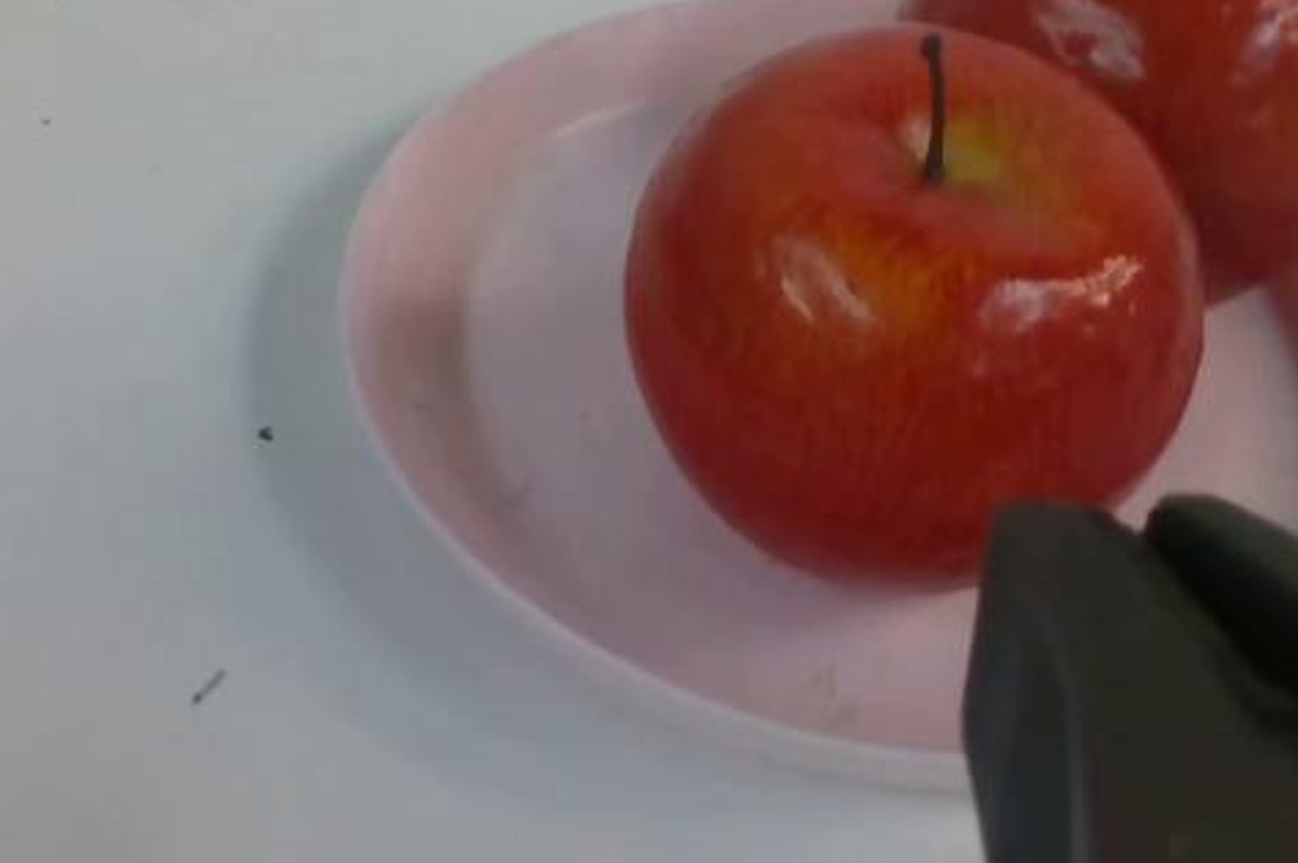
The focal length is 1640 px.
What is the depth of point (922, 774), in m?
0.216
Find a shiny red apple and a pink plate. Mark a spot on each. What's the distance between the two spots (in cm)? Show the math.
Shiny red apple: pixel (914, 285), depth ≈ 19.9 cm
Pink plate: pixel (501, 402), depth ≈ 28.0 cm
Gap in the image plane ≈ 5.3 cm
Depth gap = 28.0 - 19.9 = 8.1 cm
Total distance = sqrt(gap in the image plane^2 + depth gap^2) = sqrt(5.3^2 + 8.1^2) = 9.7 cm
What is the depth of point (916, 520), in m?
0.208
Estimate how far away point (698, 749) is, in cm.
23.4
